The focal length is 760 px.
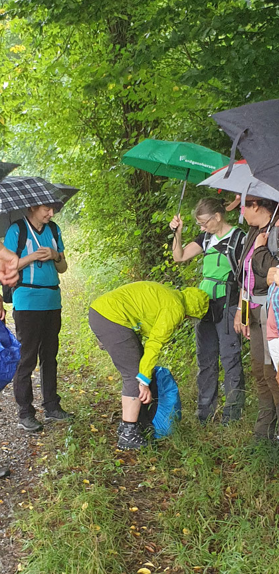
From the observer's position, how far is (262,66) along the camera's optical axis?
4677 mm

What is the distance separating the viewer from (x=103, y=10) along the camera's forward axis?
499cm

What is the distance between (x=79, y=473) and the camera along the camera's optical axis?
5408mm

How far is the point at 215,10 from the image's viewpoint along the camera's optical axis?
16.4ft

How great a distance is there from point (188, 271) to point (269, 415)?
2499 mm

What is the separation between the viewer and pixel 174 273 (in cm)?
873

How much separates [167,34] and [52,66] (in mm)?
2987

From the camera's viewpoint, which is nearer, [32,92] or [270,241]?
[270,241]

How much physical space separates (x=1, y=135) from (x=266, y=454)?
18.4 ft

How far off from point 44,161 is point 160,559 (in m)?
7.85

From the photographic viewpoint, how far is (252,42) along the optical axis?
15.4 feet

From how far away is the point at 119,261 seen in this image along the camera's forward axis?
1105 centimetres

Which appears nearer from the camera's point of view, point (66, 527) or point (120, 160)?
point (66, 527)

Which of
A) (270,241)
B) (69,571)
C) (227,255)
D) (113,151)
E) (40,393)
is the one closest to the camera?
(69,571)

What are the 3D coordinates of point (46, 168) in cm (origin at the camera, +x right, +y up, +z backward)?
(-147, 186, -1187)

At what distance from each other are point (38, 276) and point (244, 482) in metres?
2.31

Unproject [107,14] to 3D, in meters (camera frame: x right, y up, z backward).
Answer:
(-0.22, 1.83, -5.13)

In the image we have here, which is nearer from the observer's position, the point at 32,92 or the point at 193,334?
the point at 193,334

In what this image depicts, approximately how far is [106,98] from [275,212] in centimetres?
452

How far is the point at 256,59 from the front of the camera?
15.2ft

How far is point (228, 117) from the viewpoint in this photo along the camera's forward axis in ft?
11.1

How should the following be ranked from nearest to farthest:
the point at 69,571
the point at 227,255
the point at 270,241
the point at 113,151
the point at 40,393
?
the point at 69,571 → the point at 270,241 → the point at 227,255 → the point at 40,393 → the point at 113,151

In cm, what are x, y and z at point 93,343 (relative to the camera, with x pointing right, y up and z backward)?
(-61, -75, -997)
